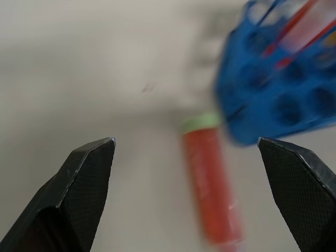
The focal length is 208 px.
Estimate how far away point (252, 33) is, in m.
0.182
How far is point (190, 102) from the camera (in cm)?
20.2
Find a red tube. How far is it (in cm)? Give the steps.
Position in the image: (212, 189)
Edges: (192, 187), (228, 180)
Size in pixels = √((228 − 192)² + (187 − 180)²) = 37 px
Physical size ≈ 2.9 cm
Depth = focal length × physical size ÷ size in pixels = 208 × 2.9 ÷ 37 = 16.3 cm
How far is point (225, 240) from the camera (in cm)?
15.5
